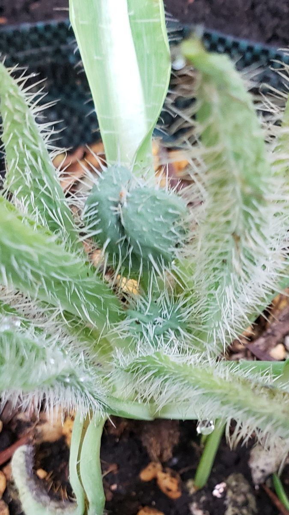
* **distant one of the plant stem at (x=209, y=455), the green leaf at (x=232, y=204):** The plant stem.
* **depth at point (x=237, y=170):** 133 millimeters.
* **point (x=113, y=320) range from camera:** 191 millimeters.
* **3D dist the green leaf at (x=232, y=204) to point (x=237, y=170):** 10 millimeters.
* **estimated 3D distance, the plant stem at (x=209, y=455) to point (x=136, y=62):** 120 millimeters.
